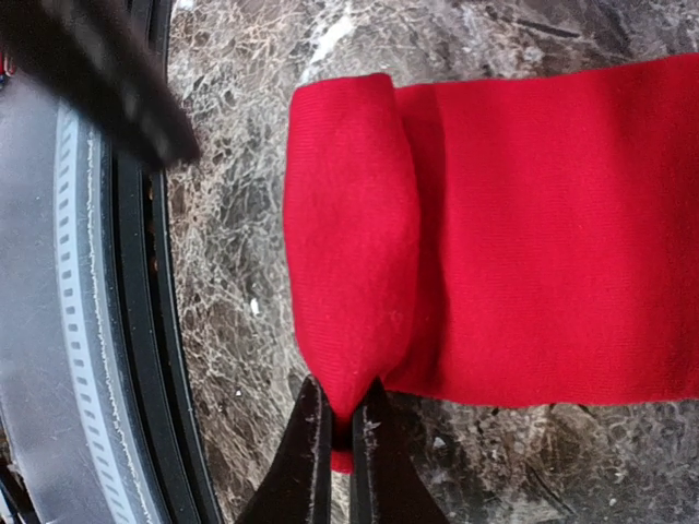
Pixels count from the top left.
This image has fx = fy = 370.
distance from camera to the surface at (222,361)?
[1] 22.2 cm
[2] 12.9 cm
2
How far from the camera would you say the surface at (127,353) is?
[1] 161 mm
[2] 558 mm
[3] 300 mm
1
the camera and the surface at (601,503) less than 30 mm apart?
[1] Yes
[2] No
2
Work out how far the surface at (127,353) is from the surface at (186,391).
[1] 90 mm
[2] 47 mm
2
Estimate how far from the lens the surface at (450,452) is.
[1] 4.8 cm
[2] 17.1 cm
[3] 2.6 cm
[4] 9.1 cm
4
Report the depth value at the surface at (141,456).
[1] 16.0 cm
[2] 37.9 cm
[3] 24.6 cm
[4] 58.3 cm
1
